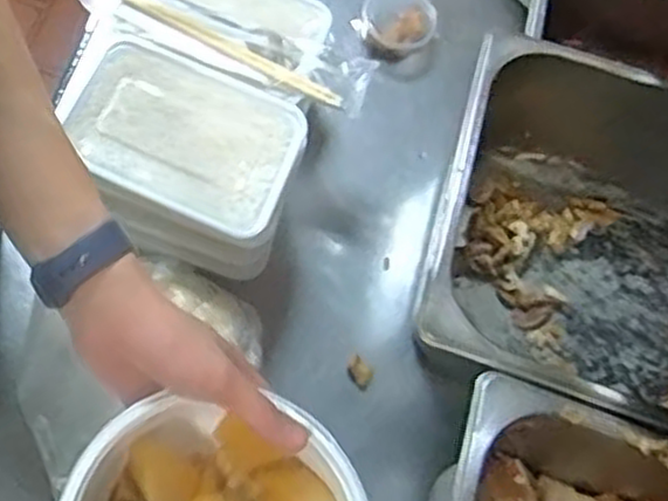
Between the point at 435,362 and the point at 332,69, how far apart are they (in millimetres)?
250

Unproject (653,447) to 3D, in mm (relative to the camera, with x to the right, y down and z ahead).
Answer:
(183, 112, 546)

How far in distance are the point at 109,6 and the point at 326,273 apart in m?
0.293

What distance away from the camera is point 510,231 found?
2.410 ft

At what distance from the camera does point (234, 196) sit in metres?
0.559

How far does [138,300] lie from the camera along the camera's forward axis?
430 millimetres

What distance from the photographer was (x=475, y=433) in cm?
53.0

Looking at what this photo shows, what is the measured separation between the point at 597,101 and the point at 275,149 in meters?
0.321

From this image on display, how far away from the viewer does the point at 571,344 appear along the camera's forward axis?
2.398 feet

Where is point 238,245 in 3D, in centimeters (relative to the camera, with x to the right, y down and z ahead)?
(-7.0, -0.5, 57.2)

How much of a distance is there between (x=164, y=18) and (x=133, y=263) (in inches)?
10.49

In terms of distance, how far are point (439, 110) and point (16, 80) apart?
44.8 centimetres

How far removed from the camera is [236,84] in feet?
1.939

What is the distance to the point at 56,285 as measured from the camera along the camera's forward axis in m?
0.421

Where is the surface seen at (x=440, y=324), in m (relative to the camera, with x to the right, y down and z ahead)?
(0.065, 0.045, 0.556)

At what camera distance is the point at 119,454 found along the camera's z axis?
18.67 inches

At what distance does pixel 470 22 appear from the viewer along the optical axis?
0.846 m

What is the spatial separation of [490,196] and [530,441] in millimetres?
222
